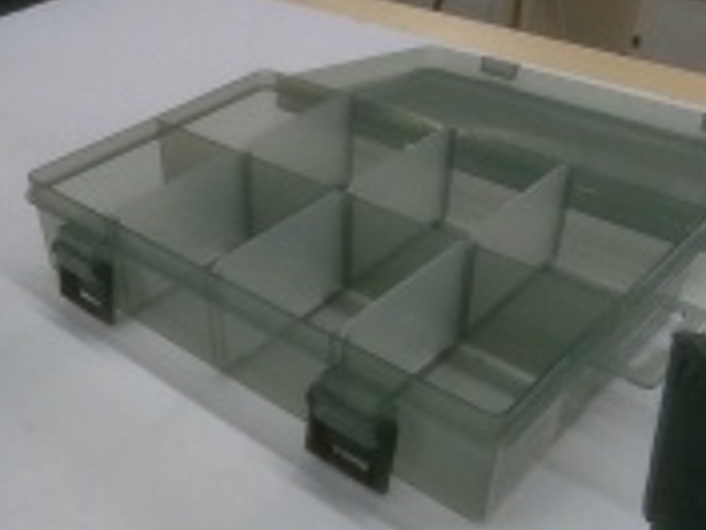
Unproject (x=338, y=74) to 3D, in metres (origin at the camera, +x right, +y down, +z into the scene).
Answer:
(-0.009, -0.095, 0.447)

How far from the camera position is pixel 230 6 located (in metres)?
0.585

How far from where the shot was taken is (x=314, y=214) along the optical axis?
287mm

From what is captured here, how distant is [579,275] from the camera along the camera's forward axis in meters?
0.328

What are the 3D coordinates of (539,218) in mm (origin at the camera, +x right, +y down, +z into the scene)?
(62, -15, 310)

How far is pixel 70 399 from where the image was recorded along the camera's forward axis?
0.267 metres

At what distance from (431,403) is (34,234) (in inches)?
8.04

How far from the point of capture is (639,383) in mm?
285

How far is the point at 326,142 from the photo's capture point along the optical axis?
1.188 feet

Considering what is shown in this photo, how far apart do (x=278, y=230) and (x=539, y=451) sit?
0.101m

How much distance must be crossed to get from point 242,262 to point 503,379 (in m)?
0.091

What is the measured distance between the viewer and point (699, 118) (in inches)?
17.00

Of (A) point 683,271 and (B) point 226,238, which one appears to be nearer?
(A) point 683,271

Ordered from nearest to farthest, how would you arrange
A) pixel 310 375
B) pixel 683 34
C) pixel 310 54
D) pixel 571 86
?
1. pixel 310 375
2. pixel 571 86
3. pixel 310 54
4. pixel 683 34

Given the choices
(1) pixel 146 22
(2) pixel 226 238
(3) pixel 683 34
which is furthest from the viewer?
(3) pixel 683 34

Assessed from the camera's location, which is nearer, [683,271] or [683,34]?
[683,271]

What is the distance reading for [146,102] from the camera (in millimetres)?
459

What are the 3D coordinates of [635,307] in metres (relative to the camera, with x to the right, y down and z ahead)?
(0.077, 0.012, 0.253)

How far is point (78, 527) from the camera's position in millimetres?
226

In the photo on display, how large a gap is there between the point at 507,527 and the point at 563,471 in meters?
0.028

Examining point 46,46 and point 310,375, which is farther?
point 46,46

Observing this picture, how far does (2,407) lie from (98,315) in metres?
0.048

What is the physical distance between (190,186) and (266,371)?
8.1 centimetres
